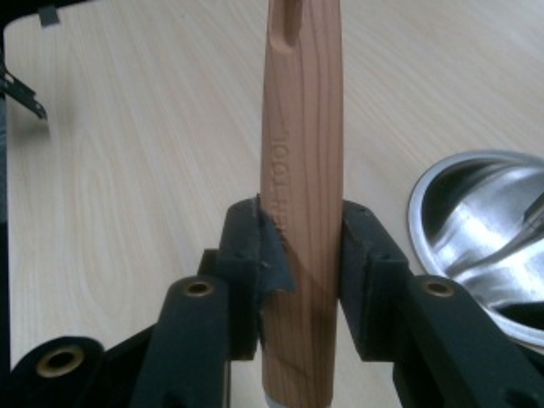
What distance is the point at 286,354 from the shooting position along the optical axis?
9.0 cm

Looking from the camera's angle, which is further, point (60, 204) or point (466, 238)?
point (60, 204)

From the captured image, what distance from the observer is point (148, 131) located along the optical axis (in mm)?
312

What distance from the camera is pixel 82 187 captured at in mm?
280

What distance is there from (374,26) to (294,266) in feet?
1.241

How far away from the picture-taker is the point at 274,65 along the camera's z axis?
3.40 inches

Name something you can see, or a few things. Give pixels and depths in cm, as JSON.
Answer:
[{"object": "wooden tool handle", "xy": [301, 186], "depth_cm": 8.8}]

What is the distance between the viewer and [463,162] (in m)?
0.279

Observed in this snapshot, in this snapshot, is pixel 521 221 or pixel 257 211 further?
pixel 521 221

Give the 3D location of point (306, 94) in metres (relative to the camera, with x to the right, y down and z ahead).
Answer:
(0.008, -0.025, 0.086)

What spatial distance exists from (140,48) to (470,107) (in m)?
0.324

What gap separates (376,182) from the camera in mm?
276

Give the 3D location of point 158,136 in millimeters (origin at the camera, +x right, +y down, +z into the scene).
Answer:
(-95, -57, 308)

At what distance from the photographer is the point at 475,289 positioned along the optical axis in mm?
225

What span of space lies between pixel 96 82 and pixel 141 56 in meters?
0.054

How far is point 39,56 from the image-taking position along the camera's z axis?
38.0 cm

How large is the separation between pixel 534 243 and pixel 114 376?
26.5cm

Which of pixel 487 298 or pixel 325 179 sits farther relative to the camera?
pixel 487 298
